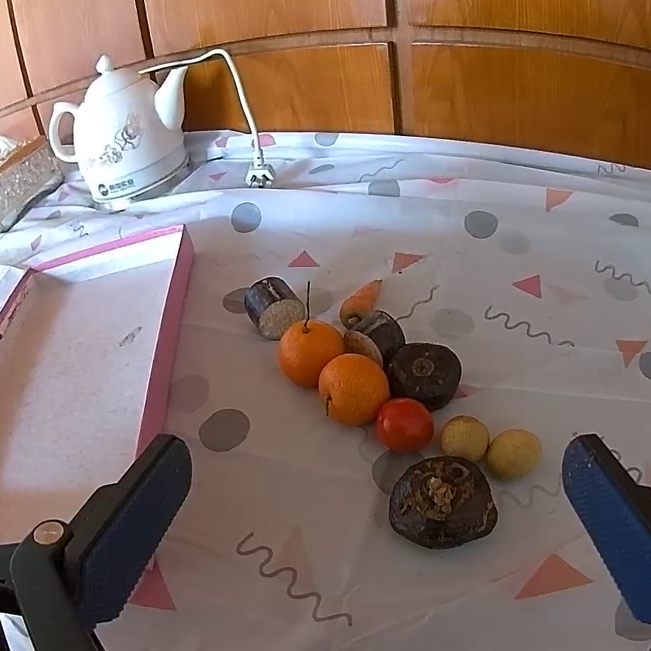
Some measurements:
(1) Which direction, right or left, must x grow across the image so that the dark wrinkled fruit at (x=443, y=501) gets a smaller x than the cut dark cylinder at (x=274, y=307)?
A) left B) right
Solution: A
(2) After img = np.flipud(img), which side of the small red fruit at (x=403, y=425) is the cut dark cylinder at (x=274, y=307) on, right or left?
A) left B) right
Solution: A
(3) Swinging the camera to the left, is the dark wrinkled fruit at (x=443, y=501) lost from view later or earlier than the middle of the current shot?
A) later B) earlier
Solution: B
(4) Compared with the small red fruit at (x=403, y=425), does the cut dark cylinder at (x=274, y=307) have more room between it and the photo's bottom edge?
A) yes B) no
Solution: A
